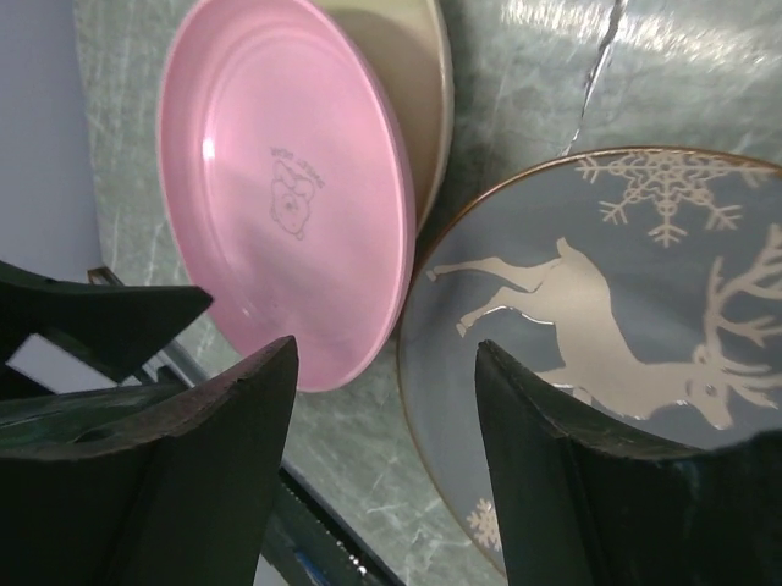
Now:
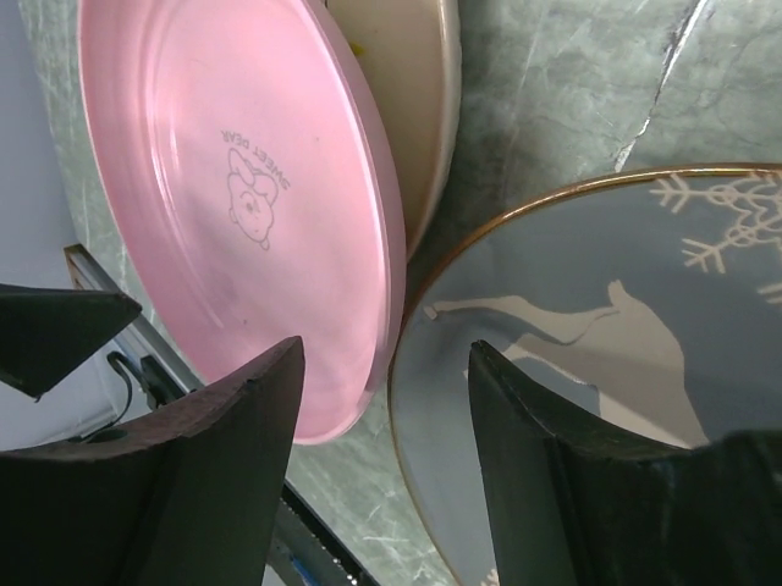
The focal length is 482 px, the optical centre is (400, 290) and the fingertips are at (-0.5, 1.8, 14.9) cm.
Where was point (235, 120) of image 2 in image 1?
[282, 138]
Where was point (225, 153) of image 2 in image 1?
[272, 164]
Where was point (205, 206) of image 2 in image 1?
[250, 209]
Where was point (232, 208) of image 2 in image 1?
[274, 208]
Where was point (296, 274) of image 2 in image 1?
[324, 257]
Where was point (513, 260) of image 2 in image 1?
[491, 229]
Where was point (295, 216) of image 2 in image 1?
[327, 209]
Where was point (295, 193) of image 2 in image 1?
[328, 191]
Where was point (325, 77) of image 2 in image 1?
[363, 97]
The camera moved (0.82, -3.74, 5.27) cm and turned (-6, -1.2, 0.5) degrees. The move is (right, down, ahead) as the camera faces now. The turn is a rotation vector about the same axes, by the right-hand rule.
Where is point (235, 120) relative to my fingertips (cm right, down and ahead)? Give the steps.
Match in image 1: (282, 138)
Lens distortion: small
Without the rotation = (282, 138) rotated by (6, 1.2, -0.5) degrees = (287, 82)
Parallax in x = 287 - 235 = 52 px
Pixels from centre = 287 - 400 = -113 px
Depth = (focal length * move right - pixels from centre * move ahead) / parallax = (482 * 0.82 - (-113) * 5.27) / 52 = (395.24 - (-595.51)) / 52 = 990.75 / 52 = 19.1 cm
Right of the camera = (x - centre x) * depth / focal length = (235 - 400) * 19.1 / 482 = -6.5 cm
Down from the camera = (y - centre y) * depth / focal length = (120 - 290) * 19.1 / 482 = -6.7 cm
Offset = (right, down, depth) - fingertips = (-6.5, -6.7, 19.1) - (-0.5, 1.8, 14.9) = (-6.0, -8.5, 4.2) cm
Between the fingers? no
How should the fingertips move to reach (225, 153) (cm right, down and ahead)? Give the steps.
Match in image 1: (272, 164)
Lens distortion: small
Without the rotation = (272, 164) rotated by (6, 1.2, -0.5) degrees = (277, 110)
Parallax in x = 277 - 225 = 52 px
Pixels from centre = 277 - 400 = -123 px
Depth = (focal length * move right - pixels from centre * move ahead) / parallax = (482 * 0.82 - (-123) * 5.27) / 52 = (395.24 - (-648.21)) / 52 = 1043.45 / 52 = 20.1 cm
Right of the camera = (x - centre x) * depth / focal length = (225 - 400) * 20.1 / 482 = -7.3 cm
Down from the camera = (y - centre y) * depth / focal length = (153 - 290) * 20.1 / 482 = -5.7 cm
Offset = (right, down, depth) - fingertips = (-7.3, -5.7, 20.1) - (-0.5, 1.8, 14.9) = (-6.8, -7.5, 5.2) cm
Between the fingers? no
